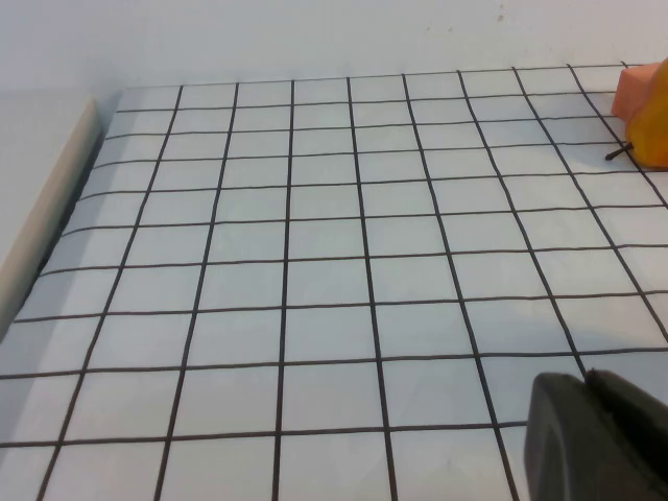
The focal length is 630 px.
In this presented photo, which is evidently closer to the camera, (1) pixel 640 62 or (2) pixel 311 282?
(2) pixel 311 282

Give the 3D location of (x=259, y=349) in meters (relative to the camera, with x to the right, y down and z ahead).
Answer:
(-0.039, 0.047, 0.323)

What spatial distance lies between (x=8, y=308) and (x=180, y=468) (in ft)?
0.49

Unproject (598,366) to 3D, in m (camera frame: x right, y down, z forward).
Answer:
(0.127, 0.053, 0.310)

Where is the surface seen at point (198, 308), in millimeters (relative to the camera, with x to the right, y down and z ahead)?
(-75, 28, 345)

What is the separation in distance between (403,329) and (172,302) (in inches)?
4.99

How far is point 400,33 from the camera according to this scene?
53.5 cm

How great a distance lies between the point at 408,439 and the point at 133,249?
20.3 centimetres

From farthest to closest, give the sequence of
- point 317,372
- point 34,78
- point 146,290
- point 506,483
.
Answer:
point 34,78 > point 146,290 > point 317,372 > point 506,483

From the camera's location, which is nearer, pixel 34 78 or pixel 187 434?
pixel 187 434

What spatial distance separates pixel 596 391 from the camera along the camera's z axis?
4.04 inches

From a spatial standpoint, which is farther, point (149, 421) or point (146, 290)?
point (146, 290)

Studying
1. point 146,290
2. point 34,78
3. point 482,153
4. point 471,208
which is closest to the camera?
point 146,290

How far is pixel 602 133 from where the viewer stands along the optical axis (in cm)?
47.8

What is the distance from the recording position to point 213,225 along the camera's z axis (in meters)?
0.40

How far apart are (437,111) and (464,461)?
0.31 metres

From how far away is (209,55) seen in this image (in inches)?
21.04

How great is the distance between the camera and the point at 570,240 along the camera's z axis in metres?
0.38

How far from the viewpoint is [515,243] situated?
38.3 cm

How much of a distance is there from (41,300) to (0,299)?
20 millimetres

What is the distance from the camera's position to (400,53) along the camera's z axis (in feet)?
1.79

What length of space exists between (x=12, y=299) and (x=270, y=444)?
7.00 inches

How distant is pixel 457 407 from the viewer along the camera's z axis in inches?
11.60
